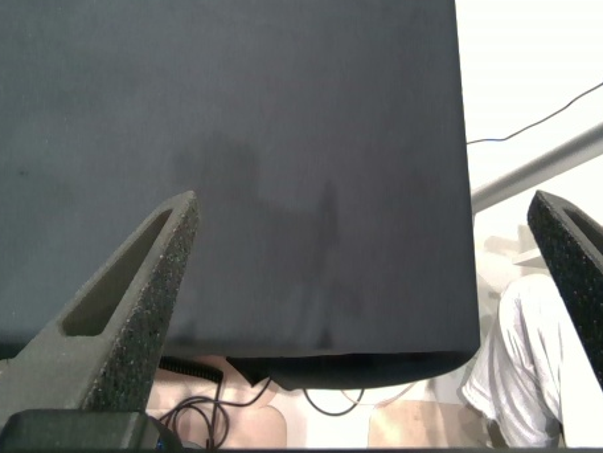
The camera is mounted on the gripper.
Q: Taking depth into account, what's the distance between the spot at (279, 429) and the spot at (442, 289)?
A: 31.6in
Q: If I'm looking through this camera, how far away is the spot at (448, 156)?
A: 15.6in
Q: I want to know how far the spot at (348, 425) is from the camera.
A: 41.7in
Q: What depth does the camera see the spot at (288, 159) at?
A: 14.1in
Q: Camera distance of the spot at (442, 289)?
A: 14.3in
